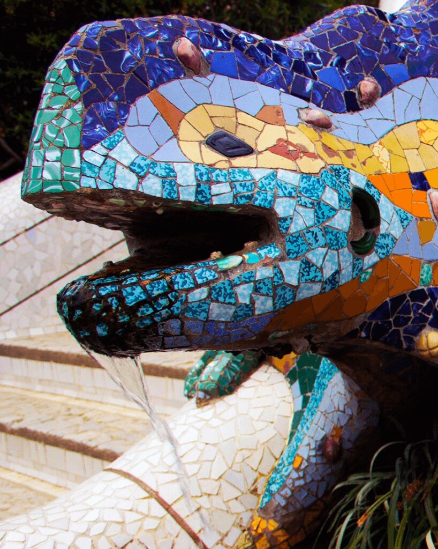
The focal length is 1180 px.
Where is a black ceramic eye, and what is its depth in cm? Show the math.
Position in the image: (228, 145)
Endpoints: (207, 138), (253, 152)
Apparent span = √((253 − 207)² + (152 − 138)²) = 48 px
True span ≈ 9.5 cm
Depth = focal length × true span / apparent span = 1180 × 9.5 / 48 = 233.5 cm
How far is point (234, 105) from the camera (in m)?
2.395
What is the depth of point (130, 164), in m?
2.256
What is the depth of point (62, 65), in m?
2.310
